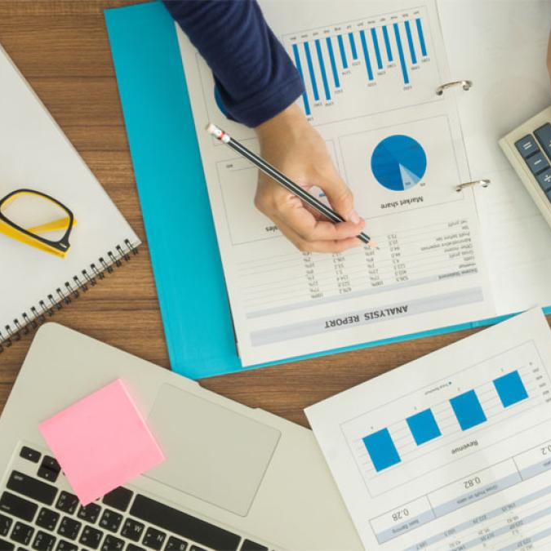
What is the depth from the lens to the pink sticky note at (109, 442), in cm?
75.2
